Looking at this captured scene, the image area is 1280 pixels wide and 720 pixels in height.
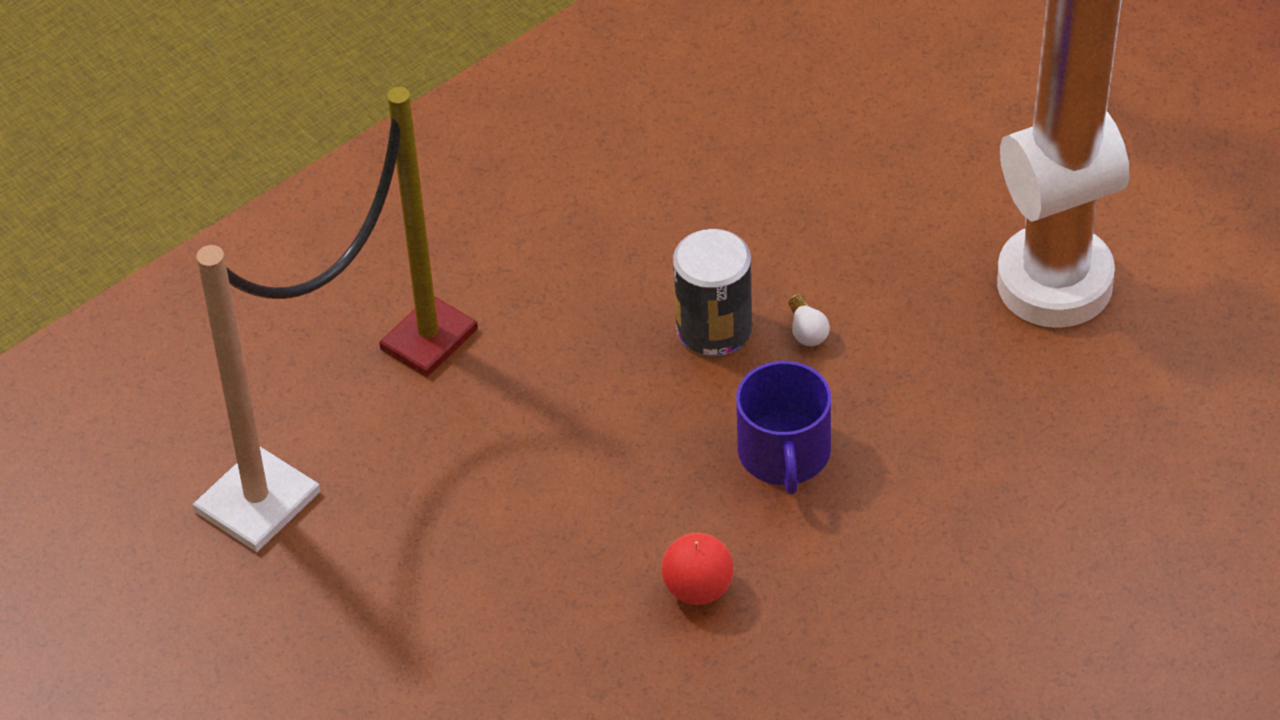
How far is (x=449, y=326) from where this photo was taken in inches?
140.23

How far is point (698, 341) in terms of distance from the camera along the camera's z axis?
11.574 feet

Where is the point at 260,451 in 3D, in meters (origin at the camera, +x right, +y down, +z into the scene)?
(-0.352, 0.085, 3.390)

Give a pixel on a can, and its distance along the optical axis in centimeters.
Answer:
(713, 292), 346.7 centimeters

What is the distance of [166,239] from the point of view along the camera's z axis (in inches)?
182.92

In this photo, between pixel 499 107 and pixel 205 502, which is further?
pixel 499 107

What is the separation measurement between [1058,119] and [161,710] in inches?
38.55

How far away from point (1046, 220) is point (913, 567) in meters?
0.363

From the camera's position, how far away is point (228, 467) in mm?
3479

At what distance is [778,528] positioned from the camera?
3.408 m

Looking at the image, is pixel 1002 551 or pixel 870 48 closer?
pixel 1002 551

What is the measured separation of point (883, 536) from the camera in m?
3.398

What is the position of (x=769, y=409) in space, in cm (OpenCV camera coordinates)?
(12.4, 4.7, 348.6)

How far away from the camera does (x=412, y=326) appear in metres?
3.564

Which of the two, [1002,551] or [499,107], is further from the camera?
[499,107]

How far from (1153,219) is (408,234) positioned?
0.756 meters

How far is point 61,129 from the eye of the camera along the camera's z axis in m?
4.777

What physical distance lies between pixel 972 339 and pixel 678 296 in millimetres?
292
